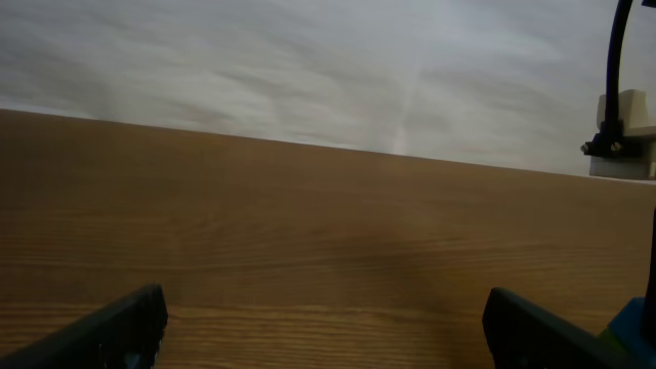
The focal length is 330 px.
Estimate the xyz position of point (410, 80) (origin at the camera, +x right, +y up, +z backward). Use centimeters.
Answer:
(16.5, 19.2, -60.9)

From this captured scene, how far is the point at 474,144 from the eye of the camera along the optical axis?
694mm

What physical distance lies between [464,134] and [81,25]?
2.287 ft

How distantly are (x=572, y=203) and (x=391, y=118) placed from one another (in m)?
0.384

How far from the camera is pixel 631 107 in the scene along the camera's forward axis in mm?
202

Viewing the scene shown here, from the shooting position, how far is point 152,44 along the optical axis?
1.729 feet

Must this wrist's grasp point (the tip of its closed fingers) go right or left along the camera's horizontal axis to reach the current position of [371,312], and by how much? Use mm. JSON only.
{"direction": "right", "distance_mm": 49}

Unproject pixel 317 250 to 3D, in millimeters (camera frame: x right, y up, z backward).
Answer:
(-4, -76, -386)

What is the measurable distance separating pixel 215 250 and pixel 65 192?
207 mm

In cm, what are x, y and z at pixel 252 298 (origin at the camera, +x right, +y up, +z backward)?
(-6.4, -10.7, -31.2)

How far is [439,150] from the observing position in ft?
2.271

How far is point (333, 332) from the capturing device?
296 mm

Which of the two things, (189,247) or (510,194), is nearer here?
(189,247)

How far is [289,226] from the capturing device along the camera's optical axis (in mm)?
418

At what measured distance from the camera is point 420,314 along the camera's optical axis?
0.331 metres

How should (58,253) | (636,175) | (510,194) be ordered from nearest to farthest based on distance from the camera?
(636,175)
(58,253)
(510,194)

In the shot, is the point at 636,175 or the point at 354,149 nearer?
the point at 636,175

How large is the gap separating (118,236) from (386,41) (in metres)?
0.497

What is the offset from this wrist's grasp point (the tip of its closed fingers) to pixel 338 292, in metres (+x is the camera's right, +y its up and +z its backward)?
(0.018, -0.073, -0.240)

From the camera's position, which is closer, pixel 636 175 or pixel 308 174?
pixel 636 175

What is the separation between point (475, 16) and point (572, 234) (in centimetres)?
39.4

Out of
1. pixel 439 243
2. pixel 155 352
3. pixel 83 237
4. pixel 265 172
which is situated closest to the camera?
pixel 155 352

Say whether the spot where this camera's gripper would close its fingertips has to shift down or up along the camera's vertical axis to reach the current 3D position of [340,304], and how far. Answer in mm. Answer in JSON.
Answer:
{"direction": "down", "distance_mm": 81}

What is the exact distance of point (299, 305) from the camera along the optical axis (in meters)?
0.314

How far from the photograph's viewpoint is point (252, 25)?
53.2 cm

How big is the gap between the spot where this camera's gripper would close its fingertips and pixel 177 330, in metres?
0.227

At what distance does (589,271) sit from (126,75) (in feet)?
2.476
